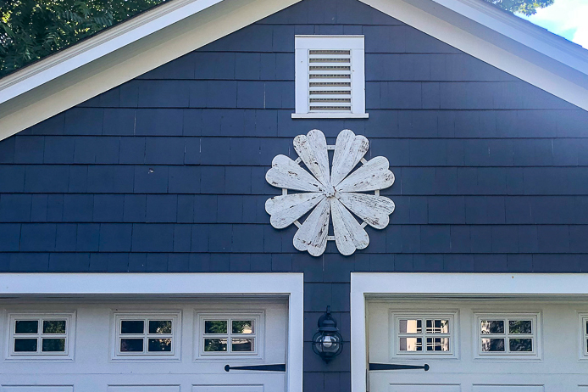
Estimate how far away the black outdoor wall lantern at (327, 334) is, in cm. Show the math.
Edges: (330, 306), (326, 363)
True span ~ 38.6 cm
Span in the image = sqrt((330 - 326)**2 + (363 - 306)**2) = 57 px
Focal length ~ 680 px
Depth = focal length * true span / span in the image = 680 * 38.6 / 57 = 460.5 cm
